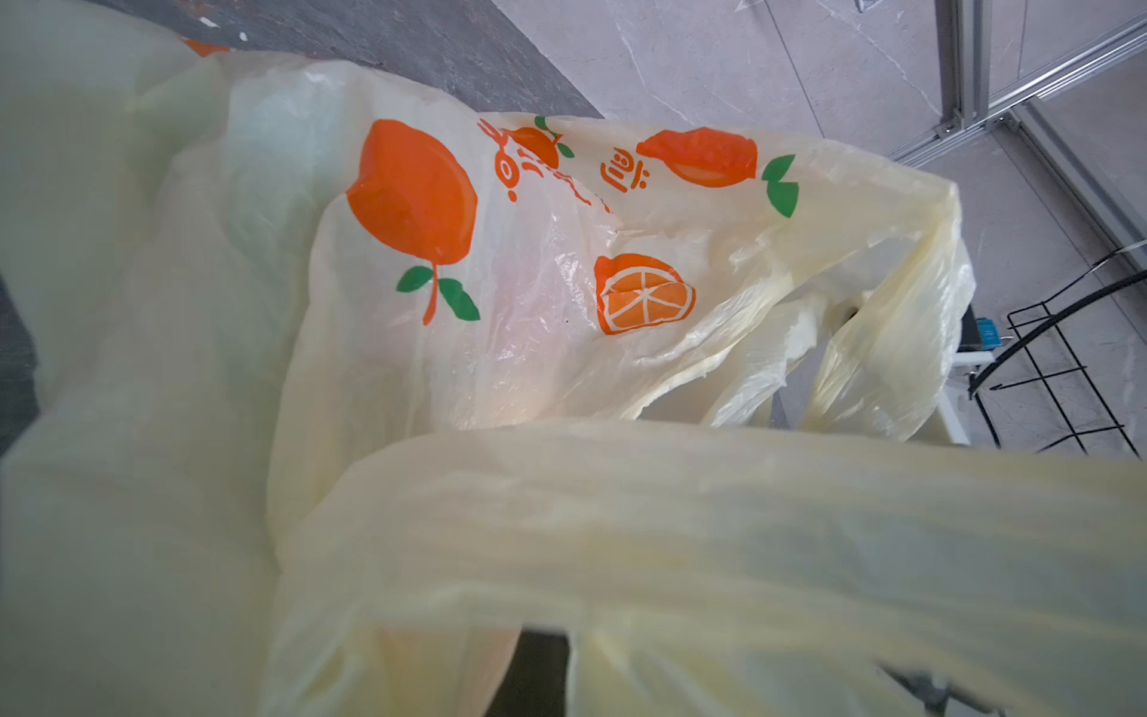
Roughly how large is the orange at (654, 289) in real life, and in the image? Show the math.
Actual size ≈ 4.6 cm
Endpoints: (596, 297), (689, 285)
Size in the image = √((689 - 596)² + (297 - 285)²) = 94 px
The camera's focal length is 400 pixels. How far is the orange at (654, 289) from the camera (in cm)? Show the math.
Distance from the camera = focal length × actual size / size in the image = 400 × 4.6 / 94 = 19.6 cm
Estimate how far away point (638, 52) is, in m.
0.527
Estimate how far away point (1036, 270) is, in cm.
61.1
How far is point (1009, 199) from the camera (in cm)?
64.5
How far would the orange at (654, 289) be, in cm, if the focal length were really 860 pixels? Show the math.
Distance from the camera = focal length × actual size / size in the image = 860 × 4.6 / 94 = 42.1 cm
